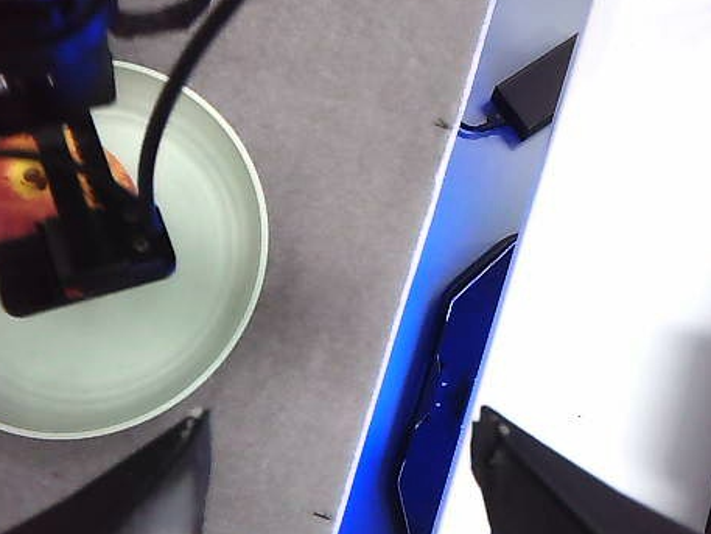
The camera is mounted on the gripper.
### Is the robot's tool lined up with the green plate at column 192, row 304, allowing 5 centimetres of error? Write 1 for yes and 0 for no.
0

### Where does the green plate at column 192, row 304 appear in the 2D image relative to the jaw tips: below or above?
above

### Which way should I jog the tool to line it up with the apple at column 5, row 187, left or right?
left

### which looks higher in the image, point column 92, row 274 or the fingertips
point column 92, row 274

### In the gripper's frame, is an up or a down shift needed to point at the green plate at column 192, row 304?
down

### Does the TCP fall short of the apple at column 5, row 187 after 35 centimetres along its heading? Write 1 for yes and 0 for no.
0

